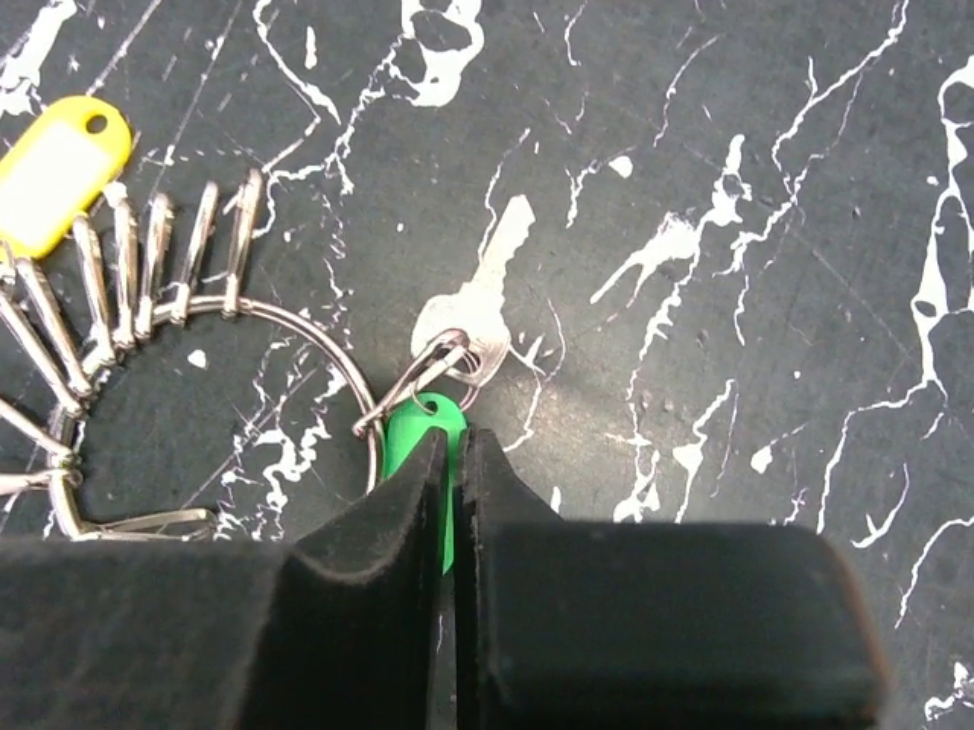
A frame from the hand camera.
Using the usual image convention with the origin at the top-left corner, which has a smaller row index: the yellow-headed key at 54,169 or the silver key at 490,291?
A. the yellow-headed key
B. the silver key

A

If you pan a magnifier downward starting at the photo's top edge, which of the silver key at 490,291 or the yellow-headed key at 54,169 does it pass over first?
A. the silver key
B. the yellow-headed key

B

